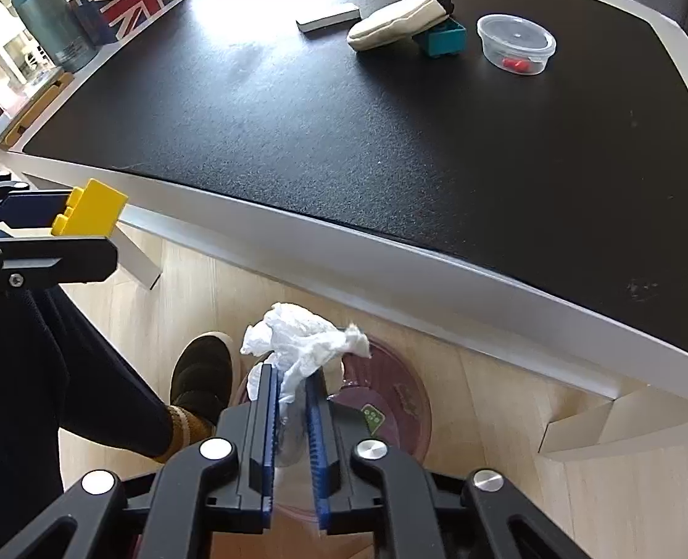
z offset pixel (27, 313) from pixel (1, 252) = 11 centimeters
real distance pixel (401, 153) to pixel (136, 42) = 40 centimeters
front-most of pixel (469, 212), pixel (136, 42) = pixel (469, 212)
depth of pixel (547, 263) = 16 centimeters
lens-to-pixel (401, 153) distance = 20 centimeters
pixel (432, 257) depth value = 17 centimeters
